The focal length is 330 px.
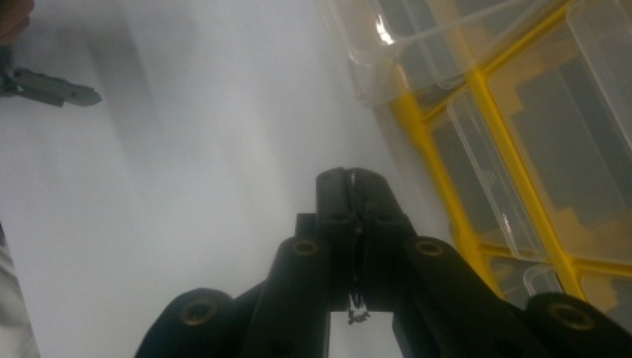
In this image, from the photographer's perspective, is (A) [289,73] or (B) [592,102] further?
(A) [289,73]

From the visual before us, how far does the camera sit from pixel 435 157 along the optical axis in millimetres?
282

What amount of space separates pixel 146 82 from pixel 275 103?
0.401 ft

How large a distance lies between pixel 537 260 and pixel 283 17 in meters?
0.30

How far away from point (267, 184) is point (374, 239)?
0.741 ft

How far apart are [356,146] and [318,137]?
0.04 metres

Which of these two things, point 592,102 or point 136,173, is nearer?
point 592,102

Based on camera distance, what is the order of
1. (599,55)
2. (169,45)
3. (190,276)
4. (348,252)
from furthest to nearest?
(169,45)
(190,276)
(599,55)
(348,252)

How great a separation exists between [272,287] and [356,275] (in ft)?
0.10

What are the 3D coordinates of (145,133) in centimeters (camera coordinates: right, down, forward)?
(-15.7, -4.1, 29.8)

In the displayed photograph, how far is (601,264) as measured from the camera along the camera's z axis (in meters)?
0.16

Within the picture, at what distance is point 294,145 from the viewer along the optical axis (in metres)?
0.30

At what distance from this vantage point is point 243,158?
300 millimetres

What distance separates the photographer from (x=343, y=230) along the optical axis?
0.269 ft

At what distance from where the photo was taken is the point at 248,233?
0.29m

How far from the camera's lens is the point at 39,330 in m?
0.27

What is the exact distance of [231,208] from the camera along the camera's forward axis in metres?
0.29

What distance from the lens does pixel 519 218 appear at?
0.20 m

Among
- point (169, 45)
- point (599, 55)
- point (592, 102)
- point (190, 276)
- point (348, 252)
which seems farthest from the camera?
point (169, 45)

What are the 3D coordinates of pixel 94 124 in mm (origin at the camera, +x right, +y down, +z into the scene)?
(-204, -50, 297)

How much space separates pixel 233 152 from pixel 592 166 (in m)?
0.26

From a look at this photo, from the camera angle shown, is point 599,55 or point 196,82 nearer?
point 599,55

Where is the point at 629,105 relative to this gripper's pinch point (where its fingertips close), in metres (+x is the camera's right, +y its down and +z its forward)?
(0.103, -0.033, 0.003)

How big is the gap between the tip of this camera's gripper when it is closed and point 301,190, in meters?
0.19

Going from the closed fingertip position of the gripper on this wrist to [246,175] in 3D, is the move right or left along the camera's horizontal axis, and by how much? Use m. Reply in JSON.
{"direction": "left", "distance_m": 0.072}

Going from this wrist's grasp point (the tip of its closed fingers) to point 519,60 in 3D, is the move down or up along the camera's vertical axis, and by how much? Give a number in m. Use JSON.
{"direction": "up", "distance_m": 0.068}

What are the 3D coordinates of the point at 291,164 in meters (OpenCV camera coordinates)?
(-0.022, -0.013, 0.302)
